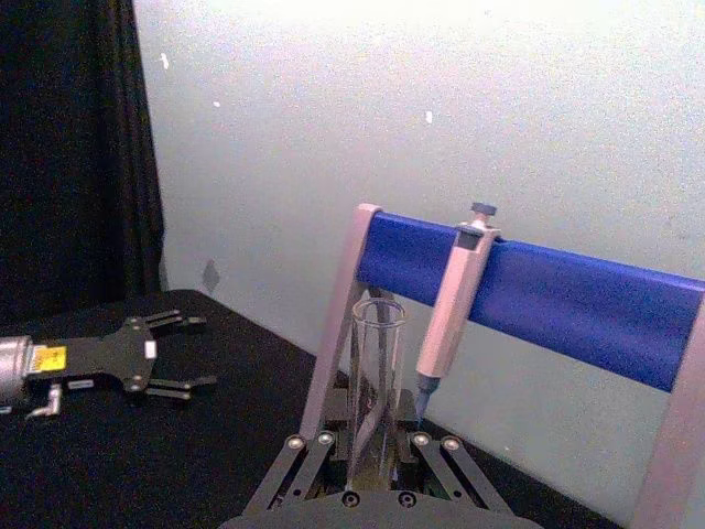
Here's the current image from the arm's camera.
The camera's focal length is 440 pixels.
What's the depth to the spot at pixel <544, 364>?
17.2 in
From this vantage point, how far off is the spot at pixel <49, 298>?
34.7 in
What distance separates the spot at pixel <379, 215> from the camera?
16.2 in
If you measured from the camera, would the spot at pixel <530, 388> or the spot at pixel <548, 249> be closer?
The spot at pixel <548, 249>
